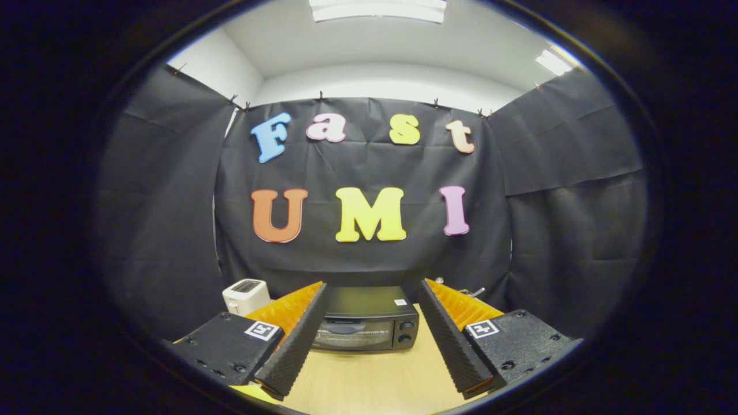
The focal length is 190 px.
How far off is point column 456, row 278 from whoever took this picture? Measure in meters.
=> About 0.901 meters.
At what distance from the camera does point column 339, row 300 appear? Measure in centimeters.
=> Close to 48.5 centimeters.
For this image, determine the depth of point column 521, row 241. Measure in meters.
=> I'd say 0.883 meters.
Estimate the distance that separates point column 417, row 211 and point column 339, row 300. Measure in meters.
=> About 0.644 meters.
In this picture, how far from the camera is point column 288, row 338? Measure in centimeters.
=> It's roughly 6.6 centimeters from the lens.
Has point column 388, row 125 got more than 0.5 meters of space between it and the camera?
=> Yes.
